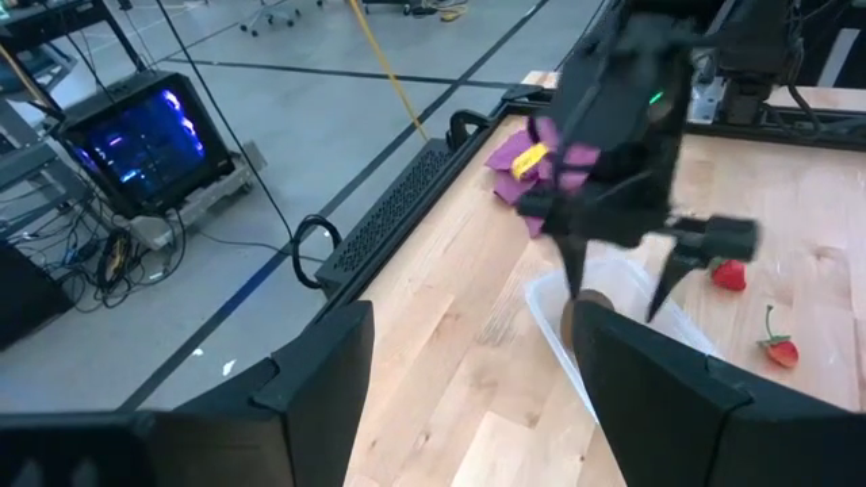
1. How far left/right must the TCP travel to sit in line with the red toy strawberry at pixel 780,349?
30.3 cm to the right
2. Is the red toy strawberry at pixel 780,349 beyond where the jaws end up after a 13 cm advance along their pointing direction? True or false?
true
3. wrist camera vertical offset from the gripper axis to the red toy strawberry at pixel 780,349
16.7 cm down
